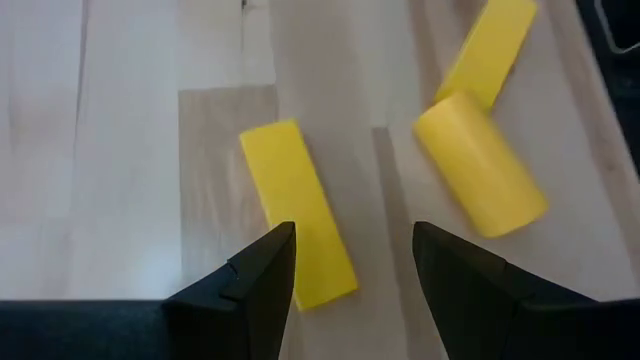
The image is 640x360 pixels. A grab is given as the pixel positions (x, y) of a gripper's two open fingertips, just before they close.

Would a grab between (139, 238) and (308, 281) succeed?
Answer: No

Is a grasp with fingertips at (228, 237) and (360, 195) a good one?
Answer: Yes

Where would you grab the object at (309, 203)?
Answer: [[242, 232], [346, 194]]

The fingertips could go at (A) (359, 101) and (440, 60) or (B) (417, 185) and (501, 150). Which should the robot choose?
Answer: B

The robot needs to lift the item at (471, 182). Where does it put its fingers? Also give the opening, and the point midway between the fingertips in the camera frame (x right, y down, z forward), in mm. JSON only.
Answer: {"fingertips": [[424, 102], [507, 241]], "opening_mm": 74, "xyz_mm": [66, -6, 150]}

